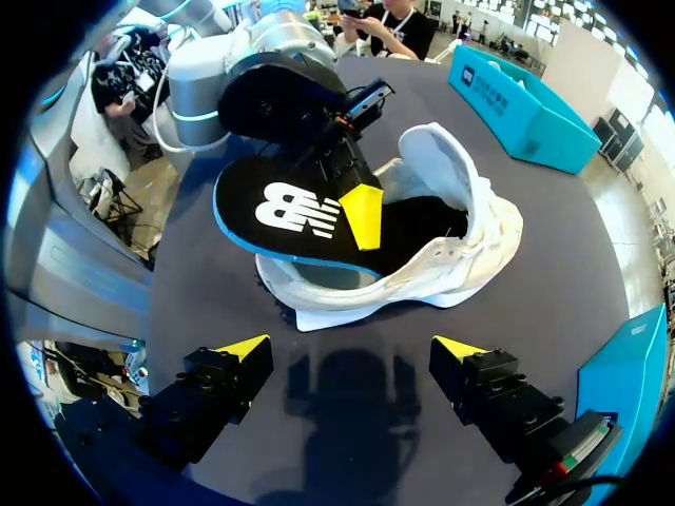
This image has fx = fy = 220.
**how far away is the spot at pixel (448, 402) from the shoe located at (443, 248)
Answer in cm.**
17.2

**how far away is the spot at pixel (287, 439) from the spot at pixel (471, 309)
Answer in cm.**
24.8

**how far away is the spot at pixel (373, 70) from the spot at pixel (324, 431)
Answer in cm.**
80.5

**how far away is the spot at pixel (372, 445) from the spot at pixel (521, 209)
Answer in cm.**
38.6

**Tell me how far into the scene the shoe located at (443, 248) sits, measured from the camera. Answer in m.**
0.128

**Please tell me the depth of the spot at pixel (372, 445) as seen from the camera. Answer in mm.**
167

